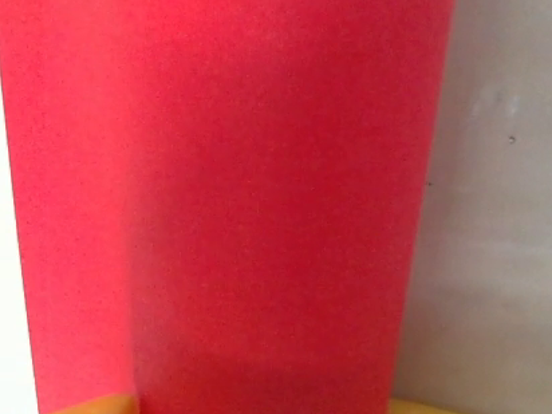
distance camera the surface at (216,126)
(in m)
approximately 0.065 metres
I'd like the distance from the camera to the surface at (536,245). (in m)
approximately 0.074 metres
Estimate the camera's range to the surface at (174,59). (in m)
approximately 0.065 metres
